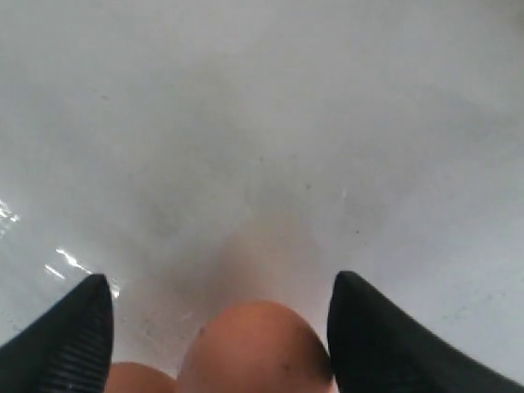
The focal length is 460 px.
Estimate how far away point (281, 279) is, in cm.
13.6
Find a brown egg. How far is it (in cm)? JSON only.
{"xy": [256, 368], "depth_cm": 10.0}
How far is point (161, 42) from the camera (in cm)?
11.2
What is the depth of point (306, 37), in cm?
10.5
